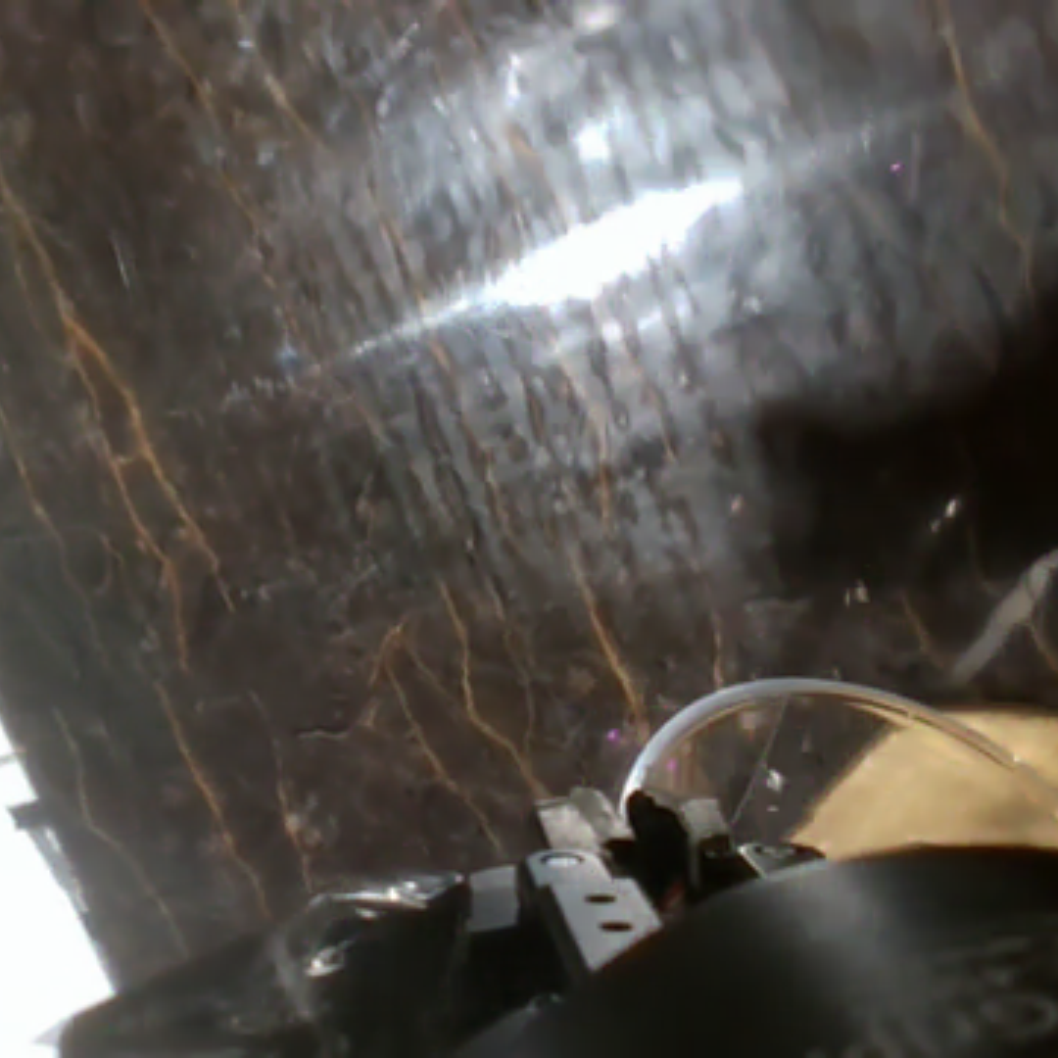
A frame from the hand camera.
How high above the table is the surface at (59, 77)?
0.0 cm
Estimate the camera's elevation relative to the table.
36.6 cm
